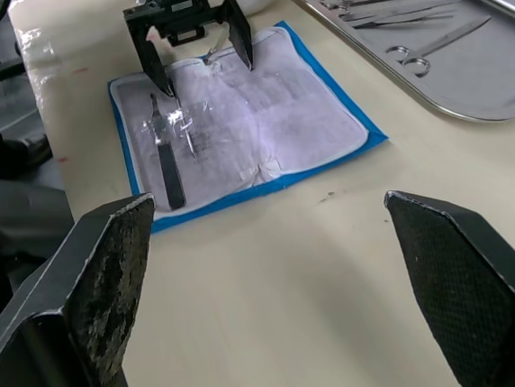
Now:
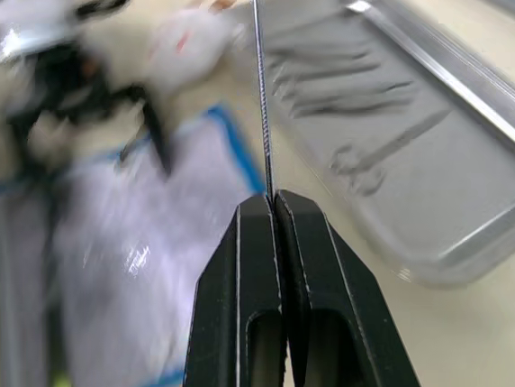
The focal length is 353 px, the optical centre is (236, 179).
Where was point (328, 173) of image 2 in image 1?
[381, 62]
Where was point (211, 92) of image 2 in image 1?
[275, 15]
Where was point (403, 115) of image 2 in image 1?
[445, 24]
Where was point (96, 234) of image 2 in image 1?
[193, 103]
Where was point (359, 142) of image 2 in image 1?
[406, 43]
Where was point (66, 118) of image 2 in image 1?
[164, 29]
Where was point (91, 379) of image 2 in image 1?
[198, 189]
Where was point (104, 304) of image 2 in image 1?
[204, 144]
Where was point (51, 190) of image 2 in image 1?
[155, 78]
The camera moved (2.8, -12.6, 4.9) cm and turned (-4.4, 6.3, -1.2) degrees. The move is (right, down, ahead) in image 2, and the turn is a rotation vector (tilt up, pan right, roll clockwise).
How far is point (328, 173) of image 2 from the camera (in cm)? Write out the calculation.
Match in image 1: (381, 62)
Lens distortion: small
Corrected for the turn = (381, 62) rotated by (4.4, -6.3, 1.2) degrees = (343, 39)
Shift in y = 39 - 173 = -134 px
Pixels from centre = 39 - 179 = -140 px
Depth = (focal length * move down - pixels from centre * move ahead) / shift = (353 * (-12.6) - (-140) * 4.9) / (-134) = (-4447.8 - (-686)) / (-134) = -3761.8 / (-134) = 28.1 cm
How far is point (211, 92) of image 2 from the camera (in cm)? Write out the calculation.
Match in image 1: (275, 15)
Lens distortion: small
Corrected for the turn = (275, 15) rotated by (4.4, -6.3, 1.2) degrees = (241, -18)
Shift in y = -18 - 92 = -110 px
Pixels from centre = -18 - 179 = -197 px
Depth = (focal length * move down - pixels from centre * move ahead) / shift = (353 * (-12.6) - (-197) * 4.9) / (-110) = (-4447.8 - (-965.3)) / (-110) = -3482.5 / (-110) = 31.7 cm
